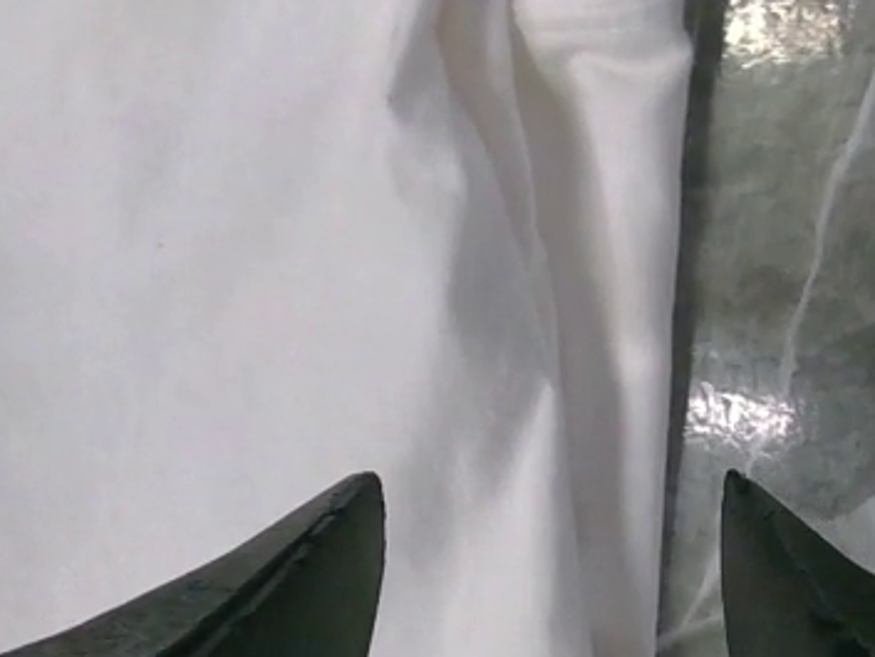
Looking down the gripper's axis, the fingertips are behind the white cloth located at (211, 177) by 8cm.
The left/right displacement of the white cloth relative to the tool tip is 7cm left.
